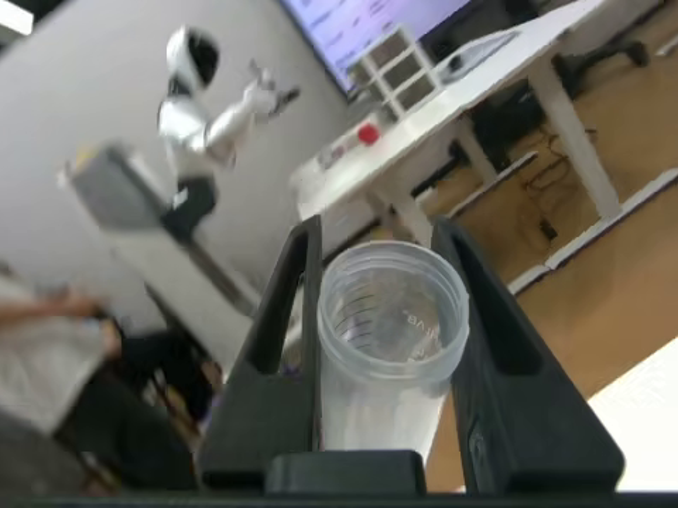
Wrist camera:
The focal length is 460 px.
[request] What's the z-distance of the surface at (269, 34) from the camera, in m? A rough figure will do.
[reply] About 2.9 m.
[request] Quick one: the surface at (322, 71) nearer the lens than the surface at (167, 126)? Answer yes or no.
[reply] No.
[request] What's the distance to the surface at (649, 158) from the camera position, in m? A rough figure will do.
[reply] About 1.8 m.
[request] Depth of the surface at (293, 35) from the viewer, in m? A rough figure will do.
[reply] About 2.9 m.
